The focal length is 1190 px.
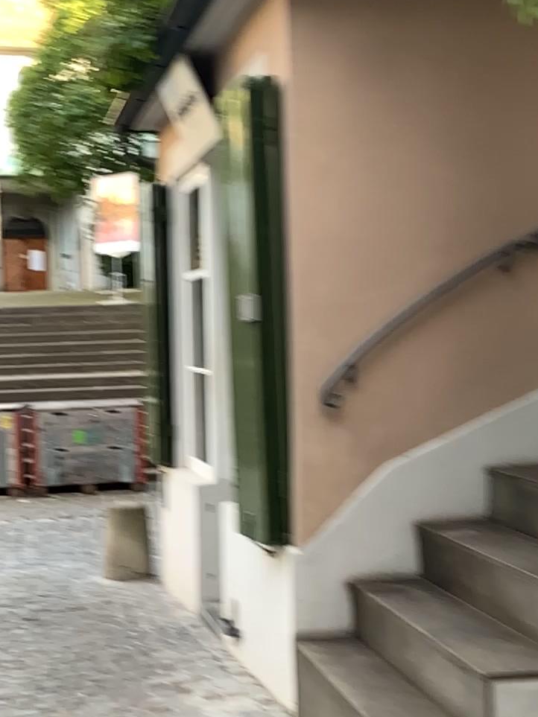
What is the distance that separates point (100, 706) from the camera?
14.6ft

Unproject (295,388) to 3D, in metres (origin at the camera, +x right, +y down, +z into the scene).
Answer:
(0.09, 0.10, 4.21)

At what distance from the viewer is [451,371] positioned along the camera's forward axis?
4.35 m

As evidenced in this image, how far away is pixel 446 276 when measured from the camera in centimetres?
434

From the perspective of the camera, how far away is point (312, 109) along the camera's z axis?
4235 millimetres

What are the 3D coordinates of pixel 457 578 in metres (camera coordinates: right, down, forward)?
(0.63, 0.73, 4.04)

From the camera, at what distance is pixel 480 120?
14.3 ft

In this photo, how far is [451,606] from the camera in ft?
13.0

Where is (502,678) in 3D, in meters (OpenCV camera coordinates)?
(0.60, 0.83, 3.17)

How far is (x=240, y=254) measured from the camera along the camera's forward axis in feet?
14.4

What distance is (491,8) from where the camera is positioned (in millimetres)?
4370

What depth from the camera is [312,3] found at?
4.24 meters
